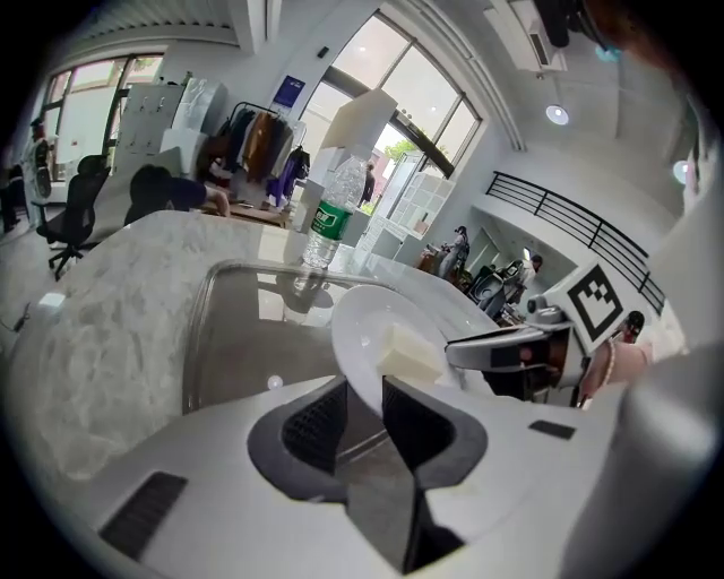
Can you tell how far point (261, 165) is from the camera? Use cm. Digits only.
179
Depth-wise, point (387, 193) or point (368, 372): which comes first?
point (368, 372)
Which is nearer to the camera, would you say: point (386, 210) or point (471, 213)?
point (386, 210)
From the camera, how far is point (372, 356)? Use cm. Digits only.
13
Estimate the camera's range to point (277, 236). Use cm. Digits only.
36
